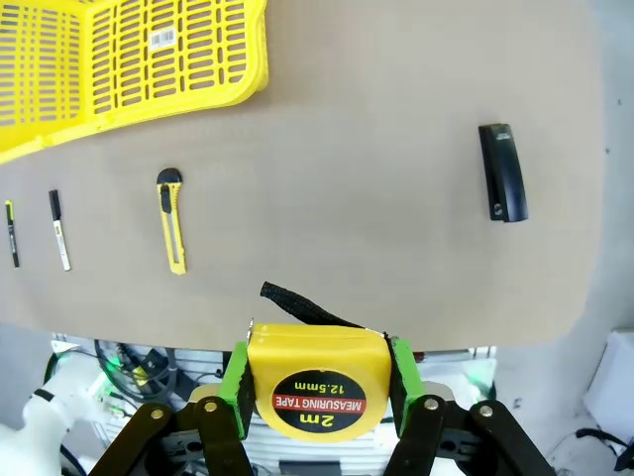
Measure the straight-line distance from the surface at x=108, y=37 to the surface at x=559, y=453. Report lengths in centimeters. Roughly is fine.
274 centimeters
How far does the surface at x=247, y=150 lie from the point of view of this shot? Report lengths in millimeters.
423 millimeters
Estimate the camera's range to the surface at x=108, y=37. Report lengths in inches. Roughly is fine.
15 inches
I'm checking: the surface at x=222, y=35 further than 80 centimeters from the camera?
Nope
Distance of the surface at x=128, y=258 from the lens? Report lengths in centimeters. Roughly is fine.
49 centimeters
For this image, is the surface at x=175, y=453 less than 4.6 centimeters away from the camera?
Nope
